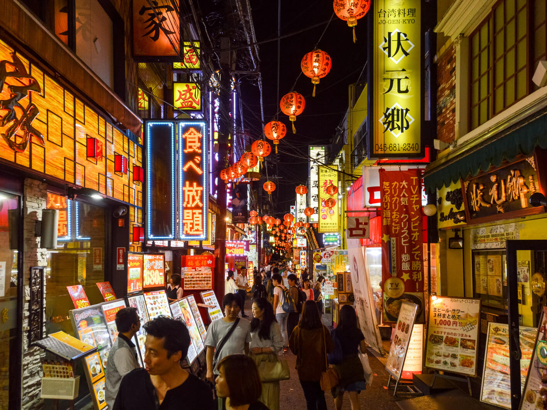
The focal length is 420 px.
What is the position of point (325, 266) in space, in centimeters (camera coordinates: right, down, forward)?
(281, 328, 2277)

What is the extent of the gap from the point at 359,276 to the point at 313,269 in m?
17.6

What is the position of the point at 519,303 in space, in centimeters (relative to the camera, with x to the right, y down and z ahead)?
(455, 183, 785)

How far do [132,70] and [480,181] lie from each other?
28.2 feet

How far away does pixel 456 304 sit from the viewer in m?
7.78

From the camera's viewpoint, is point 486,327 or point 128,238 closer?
point 486,327

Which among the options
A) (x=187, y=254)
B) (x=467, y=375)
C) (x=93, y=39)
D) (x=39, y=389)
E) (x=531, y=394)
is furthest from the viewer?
(x=187, y=254)

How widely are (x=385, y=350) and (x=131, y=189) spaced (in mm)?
8157

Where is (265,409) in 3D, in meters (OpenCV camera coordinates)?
(-0.05, 1.31, 2.72)

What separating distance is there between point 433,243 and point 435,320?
3001 millimetres

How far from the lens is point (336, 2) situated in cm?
698

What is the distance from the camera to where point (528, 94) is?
664 cm

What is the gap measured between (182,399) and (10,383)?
4.16 meters

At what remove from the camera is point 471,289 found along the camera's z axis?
31.2 feet

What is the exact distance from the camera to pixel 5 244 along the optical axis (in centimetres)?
565

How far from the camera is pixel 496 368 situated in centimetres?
668

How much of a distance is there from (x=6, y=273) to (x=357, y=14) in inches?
256

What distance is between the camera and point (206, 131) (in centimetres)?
1127

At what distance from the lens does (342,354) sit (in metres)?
6.16

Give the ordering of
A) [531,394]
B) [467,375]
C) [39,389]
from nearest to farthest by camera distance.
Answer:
[531,394] → [39,389] → [467,375]

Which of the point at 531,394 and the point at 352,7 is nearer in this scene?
the point at 531,394

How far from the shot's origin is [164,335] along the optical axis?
9.82 ft

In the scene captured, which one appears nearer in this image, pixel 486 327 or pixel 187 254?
pixel 486 327
